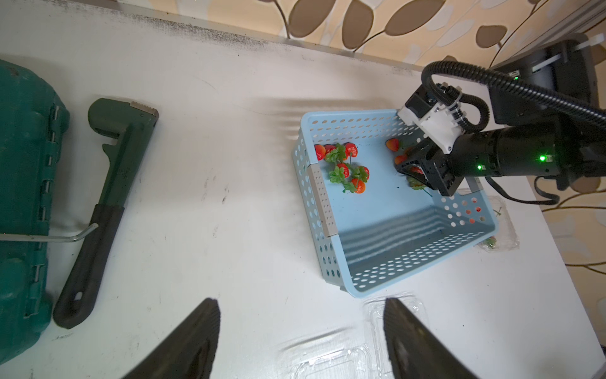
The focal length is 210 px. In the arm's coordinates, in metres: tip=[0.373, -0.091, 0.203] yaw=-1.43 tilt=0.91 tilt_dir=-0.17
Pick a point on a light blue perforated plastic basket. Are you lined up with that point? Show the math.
Light blue perforated plastic basket: at (386, 232)
Where the gripper would land if lowered vertically: (244, 289)
Error right in the image ≈ 0.223 m
Error up in the image ≈ 0.078 m
Image right, in the arm's axes = (cos(yaw), sin(yaw)) = (cos(-1.43), sin(-1.43)) = (0.140, -0.990)
Image up, in the arm's axes = (-sin(yaw), cos(yaw)) = (0.990, 0.140)
Move = error right · image right + error up · image up = 0.223 · (0.140, -0.990) + 0.078 · (0.990, 0.140) = (0.108, -0.210) m
Target = tip + move = (0.373, -0.091) + (0.108, -0.210) = (0.481, -0.301) m
Distance to move = √(0.108² + (-0.210)²) = 0.236 m
Lined up (within 0.02 m)? 0.236 ≥ 0.02, so no
